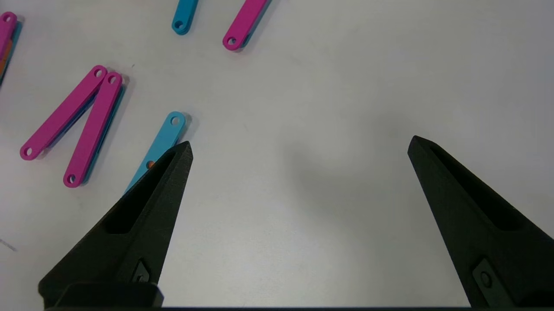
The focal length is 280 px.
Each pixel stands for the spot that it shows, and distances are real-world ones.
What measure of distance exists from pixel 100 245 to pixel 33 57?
0.39 meters

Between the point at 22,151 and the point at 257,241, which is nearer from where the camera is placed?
the point at 257,241

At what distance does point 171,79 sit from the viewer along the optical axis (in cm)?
30.3

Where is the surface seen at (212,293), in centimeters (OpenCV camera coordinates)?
(-6.1, 12.3, 25.7)

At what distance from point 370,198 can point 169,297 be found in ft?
0.68

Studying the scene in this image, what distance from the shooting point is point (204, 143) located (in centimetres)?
28.5

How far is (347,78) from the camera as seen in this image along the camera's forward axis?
27.8 centimetres

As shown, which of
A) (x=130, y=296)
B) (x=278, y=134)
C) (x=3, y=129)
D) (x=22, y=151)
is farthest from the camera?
(x=3, y=129)

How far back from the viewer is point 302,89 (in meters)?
0.28

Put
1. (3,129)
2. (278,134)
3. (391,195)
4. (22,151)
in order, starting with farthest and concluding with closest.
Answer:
(3,129) > (22,151) > (278,134) > (391,195)

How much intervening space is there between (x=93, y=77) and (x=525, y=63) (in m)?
0.43

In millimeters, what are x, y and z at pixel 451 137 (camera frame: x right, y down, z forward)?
(157, -20, 255)

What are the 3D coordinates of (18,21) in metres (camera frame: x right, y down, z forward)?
(-0.320, -0.169, 0.345)

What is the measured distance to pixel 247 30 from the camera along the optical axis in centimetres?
28.7

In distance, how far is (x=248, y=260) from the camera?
25.8 cm

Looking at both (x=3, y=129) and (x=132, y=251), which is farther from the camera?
(x=3, y=129)

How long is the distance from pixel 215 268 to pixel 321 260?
0.10m

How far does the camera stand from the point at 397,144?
10.25 inches

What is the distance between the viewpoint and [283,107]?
0.922 ft

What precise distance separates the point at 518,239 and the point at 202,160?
252 mm

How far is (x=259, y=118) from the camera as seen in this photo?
282 mm

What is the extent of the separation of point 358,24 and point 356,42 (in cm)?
2.1

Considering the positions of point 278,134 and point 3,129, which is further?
point 3,129
